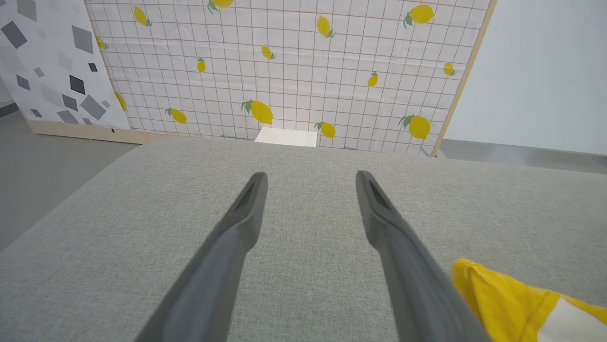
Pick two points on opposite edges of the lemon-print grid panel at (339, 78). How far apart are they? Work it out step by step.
Real size ~ 129.1 cm
Endpoints: (110, 78), (466, 78)
Size in pixels = 466 - 110 = 356 px
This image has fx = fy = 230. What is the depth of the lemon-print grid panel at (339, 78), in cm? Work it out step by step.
Depth = focal length * real size / size in pixels = 230 * 129.1 / 356 = 83.4 cm
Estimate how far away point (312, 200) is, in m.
0.275
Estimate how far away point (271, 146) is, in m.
0.391
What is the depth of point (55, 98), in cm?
94.9
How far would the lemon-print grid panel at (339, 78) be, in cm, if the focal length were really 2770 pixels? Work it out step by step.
Depth = focal length * real size / size in pixels = 2770 * 129.1 / 356 = 1004.5 cm
